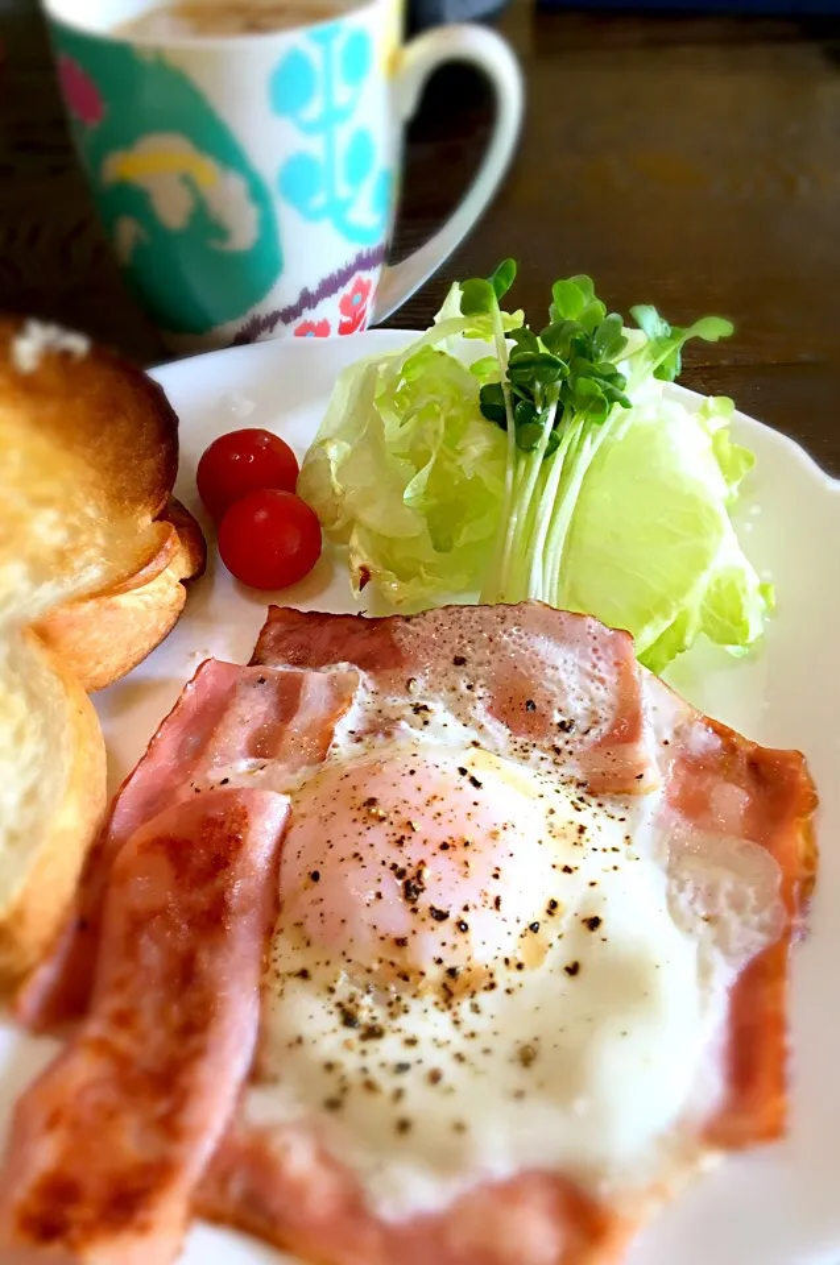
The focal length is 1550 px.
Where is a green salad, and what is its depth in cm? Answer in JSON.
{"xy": [540, 469], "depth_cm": 37.2}
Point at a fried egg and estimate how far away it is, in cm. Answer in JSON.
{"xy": [493, 971], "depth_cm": 30.3}
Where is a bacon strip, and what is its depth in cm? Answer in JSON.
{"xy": [783, 830], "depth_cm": 32.7}
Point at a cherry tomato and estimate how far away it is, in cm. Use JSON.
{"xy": [269, 539], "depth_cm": 37.8}
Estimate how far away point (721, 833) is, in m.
0.330
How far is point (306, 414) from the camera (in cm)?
41.9
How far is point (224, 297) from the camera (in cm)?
40.5
